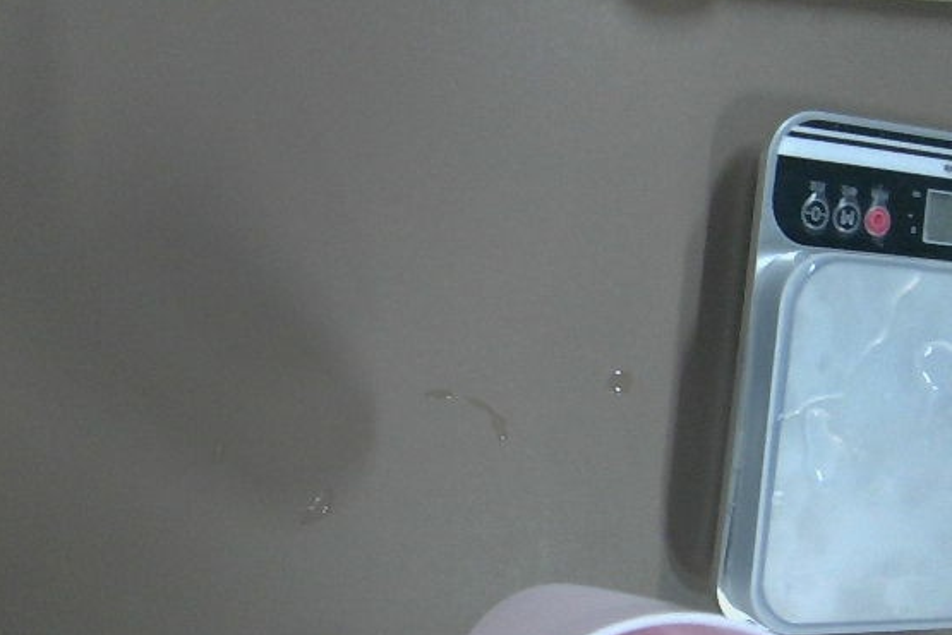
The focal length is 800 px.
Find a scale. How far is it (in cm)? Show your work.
Position in the image: (836, 532)
Opposite edges: (834, 115), (834, 632)
Span in the image = 632 - 115 = 517 px
Actual span ~ 19.8 cm
Depth = focal length * actual span / span in the image = 800 * 19.8 / 517 = 30.6 cm
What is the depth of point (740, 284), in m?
0.323
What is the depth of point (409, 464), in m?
0.298
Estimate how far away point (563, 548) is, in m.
0.316
